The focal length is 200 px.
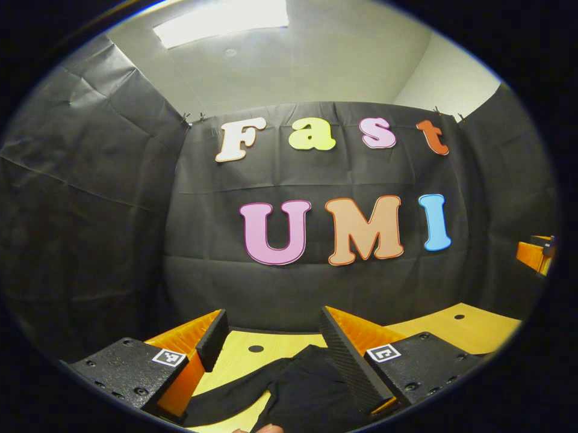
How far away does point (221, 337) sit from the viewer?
11.0cm

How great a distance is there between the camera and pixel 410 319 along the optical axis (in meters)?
0.59

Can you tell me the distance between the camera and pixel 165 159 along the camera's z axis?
820mm

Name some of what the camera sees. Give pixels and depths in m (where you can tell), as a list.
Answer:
- wooden table (463, 331)
- black garment (300, 385)
- black cloth wall (306, 288): 0.690 m

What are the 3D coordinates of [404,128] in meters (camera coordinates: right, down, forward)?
(0.644, -0.539, 0.797)

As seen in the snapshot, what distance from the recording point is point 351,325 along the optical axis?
10.6 centimetres

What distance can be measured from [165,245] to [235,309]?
19.86 inches

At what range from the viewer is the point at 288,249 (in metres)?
0.74

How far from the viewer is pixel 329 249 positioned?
71.9 centimetres

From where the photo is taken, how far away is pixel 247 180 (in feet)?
2.80

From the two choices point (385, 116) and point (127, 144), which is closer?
point (127, 144)

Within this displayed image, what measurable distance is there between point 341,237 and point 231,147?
29.60 inches

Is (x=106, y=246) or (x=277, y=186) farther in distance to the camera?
(x=277, y=186)

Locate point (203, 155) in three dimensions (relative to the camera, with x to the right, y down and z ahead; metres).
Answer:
(-0.474, -0.395, 0.945)

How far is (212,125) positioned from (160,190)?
578mm

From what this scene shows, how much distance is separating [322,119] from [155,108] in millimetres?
883

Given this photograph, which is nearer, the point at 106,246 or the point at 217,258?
the point at 106,246

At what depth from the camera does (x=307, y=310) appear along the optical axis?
0.67 metres
